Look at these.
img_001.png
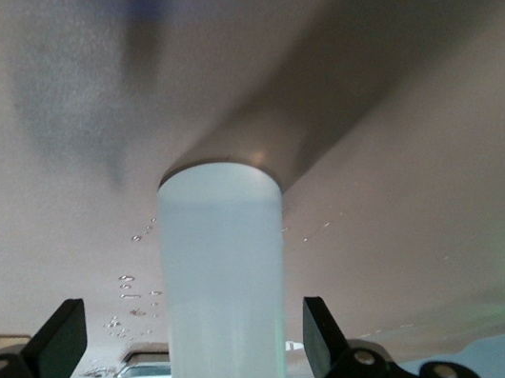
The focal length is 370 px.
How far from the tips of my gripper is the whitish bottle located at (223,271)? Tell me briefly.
Around 0.7 inches to the whitish bottle located at (223,271).

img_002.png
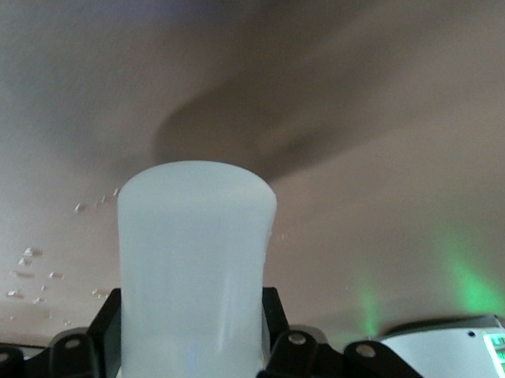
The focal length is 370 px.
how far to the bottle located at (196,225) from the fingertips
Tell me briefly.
2.1 inches, roughly.

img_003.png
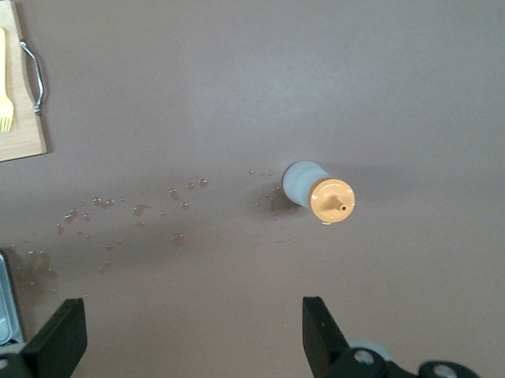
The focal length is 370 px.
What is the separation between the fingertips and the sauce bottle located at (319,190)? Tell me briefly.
Close to 11.9 inches.

